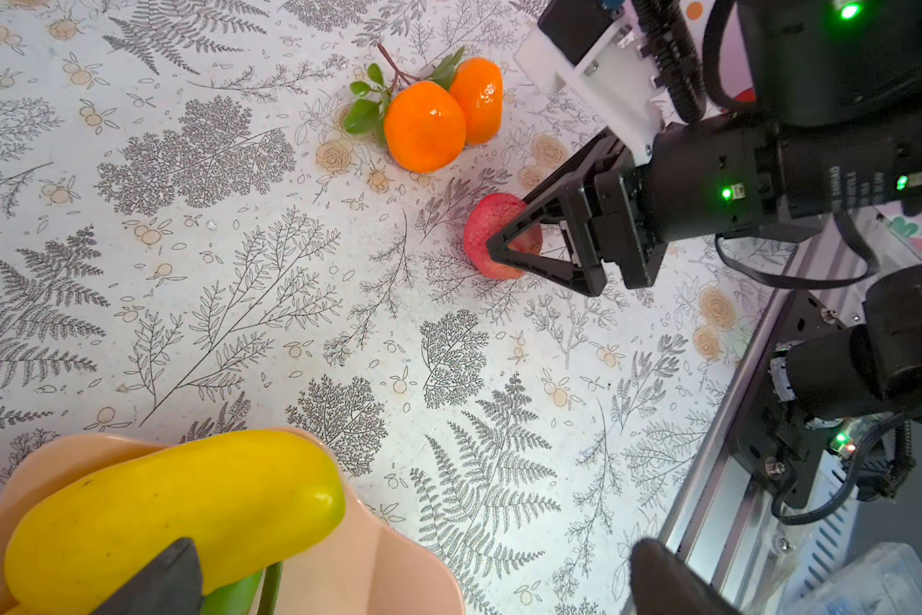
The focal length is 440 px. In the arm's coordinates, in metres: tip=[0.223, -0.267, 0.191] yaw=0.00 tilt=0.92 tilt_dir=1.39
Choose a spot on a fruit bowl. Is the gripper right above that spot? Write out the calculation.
Fruit bowl: at (369, 612)
Spot straight below the gripper: (351, 543)
Error right in the image: about 0.013 m
Error up in the image: about -0.030 m
Image right, in the arm's axes = (cos(yaw), sin(yaw)) = (cos(0.00), sin(0.00)) = (1.000, 0.000)
Image up, in the arm's axes = (-sin(yaw), cos(yaw)) = (0.000, 1.000)
Move = error right * image right + error up * image up = 0.013 * (1.000, 0.000) + (-0.030) * (0.000, 1.000) = (0.013, -0.030) m
Goal = tip + move = (0.223, -0.267) + (0.013, -0.030) = (0.236, -0.297) m
Distance to move = sqrt(0.013^2 + (-0.030)^2) = 0.033 m
Lined up (within 0.02 m)? 0.033 >= 0.02, so no
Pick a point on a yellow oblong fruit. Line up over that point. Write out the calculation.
Yellow oblong fruit: at (242, 491)
Spot straight below the gripper: (351, 543)
Error right in the image: about -0.048 m
Error up in the image: about 0.019 m
Image right, in the arm's axes = (cos(yaw), sin(yaw)) = (cos(0.00), sin(0.00)) = (1.000, 0.000)
Image up, in the arm's axes = (-sin(yaw), cos(yaw)) = (0.000, 1.000)
Move = error right * image right + error up * image up = -0.048 * (1.000, 0.000) + 0.019 * (0.000, 1.000) = (-0.048, 0.019) m
Goal = tip + move = (0.223, -0.267) + (-0.048, 0.019) = (0.175, -0.248) m
Distance to move = sqrt((-0.048)^2 + 0.019^2) = 0.052 m
Lined up before the move (within 0.02 m)? 0.052 >= 0.02, so no
